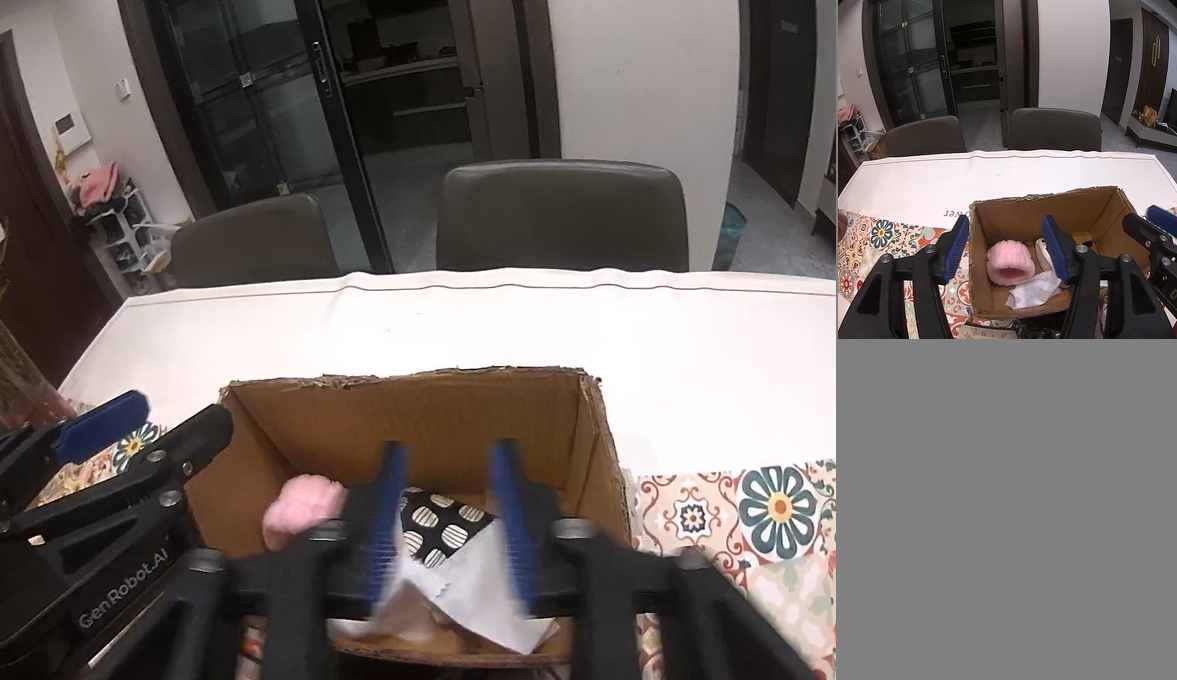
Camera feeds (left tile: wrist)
Pixel (433, 184) or the white cloth at pixel (469, 578), which one's closer?
(1) the white cloth at pixel (469, 578)
(2) pixel (433, 184)
Answer: 1
which is nearer, pixel (295, 444) or the box at pixel (416, 381)
(1) the box at pixel (416, 381)
(2) pixel (295, 444)
Answer: 1
Distance of pixel (566, 588) from the lens?
(1) 141 mm
(2) 33 mm
(3) 68 mm
(4) 16 mm
Answer: 3
